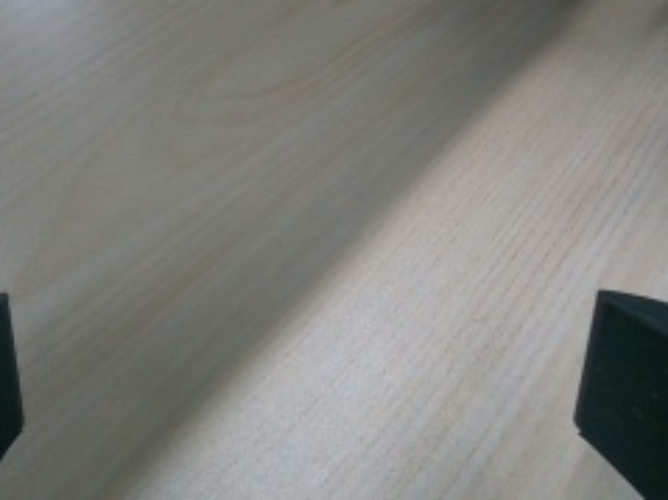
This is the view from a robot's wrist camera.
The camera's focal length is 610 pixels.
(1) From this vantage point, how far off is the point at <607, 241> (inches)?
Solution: 7.8
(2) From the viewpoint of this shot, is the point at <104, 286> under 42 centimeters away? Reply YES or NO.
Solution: YES
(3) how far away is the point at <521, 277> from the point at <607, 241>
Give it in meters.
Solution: 0.031
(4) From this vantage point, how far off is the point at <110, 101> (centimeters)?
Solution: 22.5
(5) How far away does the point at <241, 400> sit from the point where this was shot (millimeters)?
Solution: 154
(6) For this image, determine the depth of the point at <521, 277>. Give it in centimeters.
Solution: 18.7
